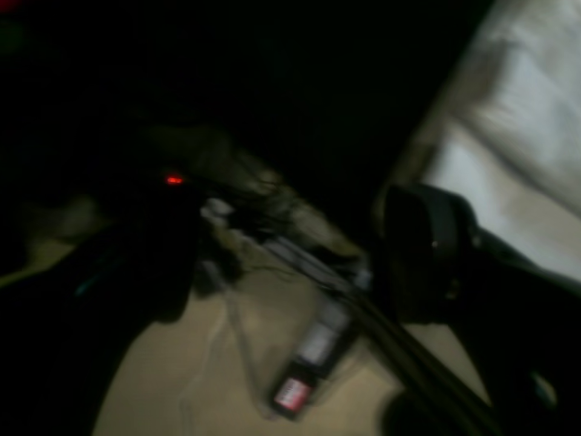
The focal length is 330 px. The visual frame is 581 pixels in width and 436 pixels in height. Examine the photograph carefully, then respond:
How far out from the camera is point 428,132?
0.140 m

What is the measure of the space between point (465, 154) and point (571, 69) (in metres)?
0.062

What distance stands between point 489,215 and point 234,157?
0.383 feet

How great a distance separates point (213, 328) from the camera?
0.142 meters

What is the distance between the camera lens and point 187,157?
0.138 meters

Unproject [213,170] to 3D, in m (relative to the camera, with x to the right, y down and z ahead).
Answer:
(-0.032, -0.020, 0.137)

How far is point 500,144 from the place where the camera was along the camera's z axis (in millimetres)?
141

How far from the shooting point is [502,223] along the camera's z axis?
0.485 ft

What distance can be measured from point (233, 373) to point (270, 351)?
19 mm

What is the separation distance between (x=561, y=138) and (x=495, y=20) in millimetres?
59

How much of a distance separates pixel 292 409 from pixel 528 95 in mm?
172

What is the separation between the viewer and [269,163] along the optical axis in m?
0.137

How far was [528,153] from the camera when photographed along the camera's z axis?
14.1 centimetres

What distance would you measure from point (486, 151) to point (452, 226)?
0.285 feet

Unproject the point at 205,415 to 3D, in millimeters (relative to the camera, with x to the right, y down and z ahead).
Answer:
(-37, 86, 142)

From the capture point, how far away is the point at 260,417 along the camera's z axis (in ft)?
0.473

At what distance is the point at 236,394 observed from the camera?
143mm

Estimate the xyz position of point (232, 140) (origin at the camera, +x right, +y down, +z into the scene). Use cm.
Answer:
(-2.4, -3.2, 13.7)
